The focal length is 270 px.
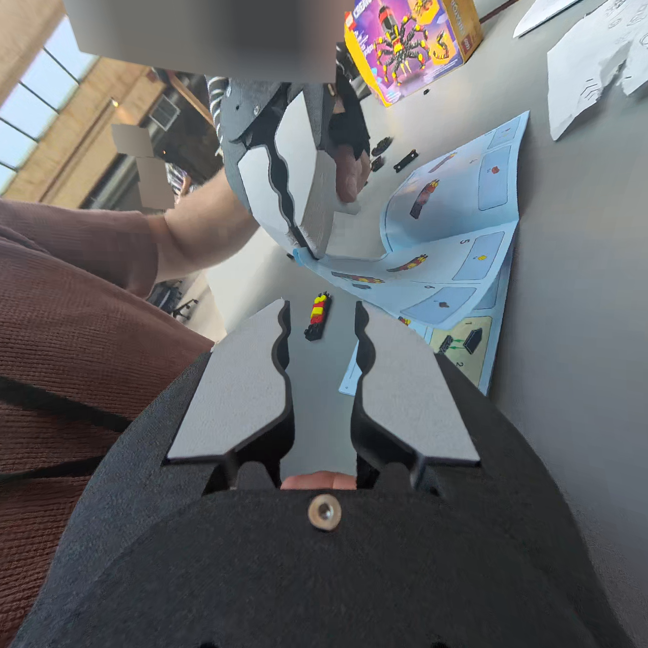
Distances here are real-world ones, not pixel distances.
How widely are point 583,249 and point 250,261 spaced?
1.831 ft

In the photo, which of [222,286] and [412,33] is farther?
[222,286]

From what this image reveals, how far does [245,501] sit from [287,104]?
7.88 inches

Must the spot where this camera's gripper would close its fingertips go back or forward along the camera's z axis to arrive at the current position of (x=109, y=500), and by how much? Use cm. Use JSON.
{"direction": "back", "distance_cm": 8.9}

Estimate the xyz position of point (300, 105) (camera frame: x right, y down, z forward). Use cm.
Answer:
(-1.3, -12.4, 15.5)

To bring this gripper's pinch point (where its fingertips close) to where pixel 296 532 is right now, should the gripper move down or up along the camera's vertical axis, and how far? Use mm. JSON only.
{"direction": "down", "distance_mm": 46}

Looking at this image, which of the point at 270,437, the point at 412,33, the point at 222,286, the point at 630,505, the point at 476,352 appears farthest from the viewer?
the point at 222,286

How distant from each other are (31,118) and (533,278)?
780.3 centimetres

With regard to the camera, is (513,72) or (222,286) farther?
(222,286)

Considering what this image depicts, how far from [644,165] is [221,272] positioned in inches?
30.17

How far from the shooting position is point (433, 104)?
357 millimetres

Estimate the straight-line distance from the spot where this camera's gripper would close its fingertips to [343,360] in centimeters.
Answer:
9.5

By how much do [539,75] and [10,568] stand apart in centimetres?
51.2

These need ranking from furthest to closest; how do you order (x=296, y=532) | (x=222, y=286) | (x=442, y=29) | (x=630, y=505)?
(x=222, y=286), (x=442, y=29), (x=630, y=505), (x=296, y=532)

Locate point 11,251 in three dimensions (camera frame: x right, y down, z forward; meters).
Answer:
(-0.277, -0.064, 0.241)

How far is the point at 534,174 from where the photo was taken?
187 millimetres

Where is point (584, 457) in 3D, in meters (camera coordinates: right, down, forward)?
(0.100, 0.051, 0.104)

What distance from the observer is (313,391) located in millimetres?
234

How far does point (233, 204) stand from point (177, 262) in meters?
0.125

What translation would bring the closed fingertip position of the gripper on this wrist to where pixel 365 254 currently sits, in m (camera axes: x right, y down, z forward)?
(0.044, -0.063, 0.142)

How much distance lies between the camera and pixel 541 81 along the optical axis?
9.09 inches

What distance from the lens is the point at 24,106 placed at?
4.643 metres

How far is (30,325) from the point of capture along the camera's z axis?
0.703 ft

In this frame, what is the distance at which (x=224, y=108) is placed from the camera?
7.63 inches

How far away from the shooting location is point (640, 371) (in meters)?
0.105

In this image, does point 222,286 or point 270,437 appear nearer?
point 270,437

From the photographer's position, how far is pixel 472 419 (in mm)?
71
